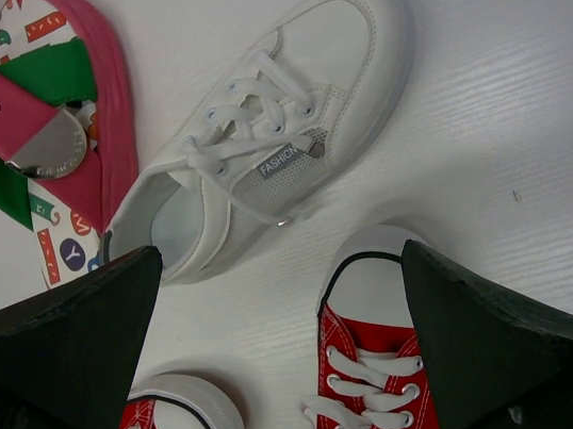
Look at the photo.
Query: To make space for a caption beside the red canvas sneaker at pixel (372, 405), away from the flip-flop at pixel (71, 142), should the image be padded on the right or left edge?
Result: right
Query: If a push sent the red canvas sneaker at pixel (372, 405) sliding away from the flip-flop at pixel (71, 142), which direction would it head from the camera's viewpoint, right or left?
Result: right
